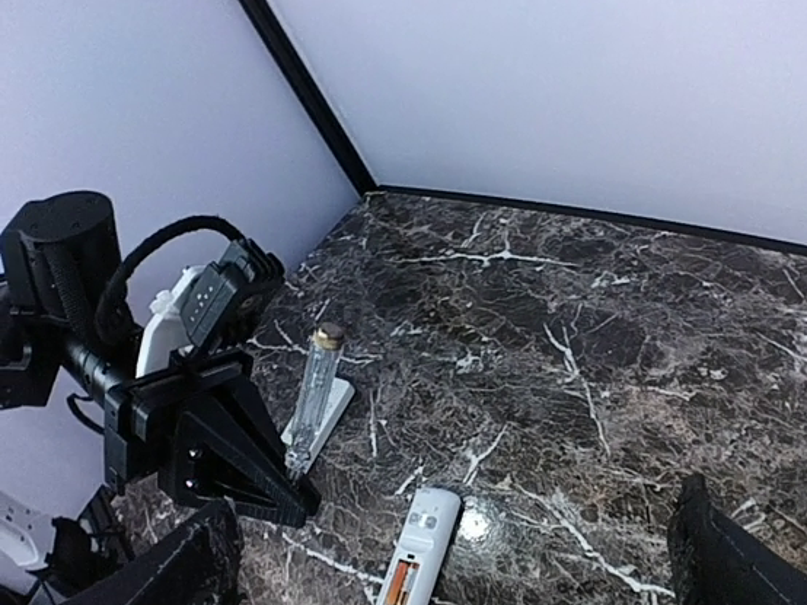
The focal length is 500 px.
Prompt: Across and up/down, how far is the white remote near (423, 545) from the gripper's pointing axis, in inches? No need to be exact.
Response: 1 in to the left, 11 in down

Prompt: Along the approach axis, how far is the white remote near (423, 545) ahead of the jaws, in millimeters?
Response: approx. 191 mm

